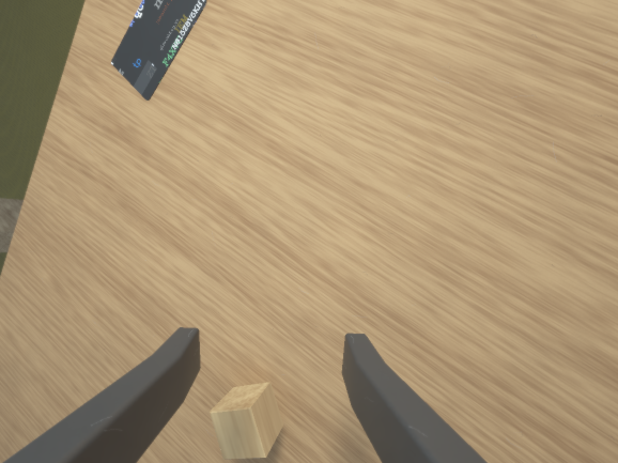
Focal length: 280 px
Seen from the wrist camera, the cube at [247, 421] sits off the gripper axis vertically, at 0.075 m down.
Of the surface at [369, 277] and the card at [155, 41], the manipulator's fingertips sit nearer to the surface at [369, 277].
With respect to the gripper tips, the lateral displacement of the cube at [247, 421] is 0.019 m to the left.
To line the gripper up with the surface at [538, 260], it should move 0.143 m to the right and 0.035 m up.
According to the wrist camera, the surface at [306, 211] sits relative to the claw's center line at 0.058 m up.
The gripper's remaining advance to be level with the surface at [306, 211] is 0.080 m.
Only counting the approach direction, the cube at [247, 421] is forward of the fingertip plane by 0.039 m.
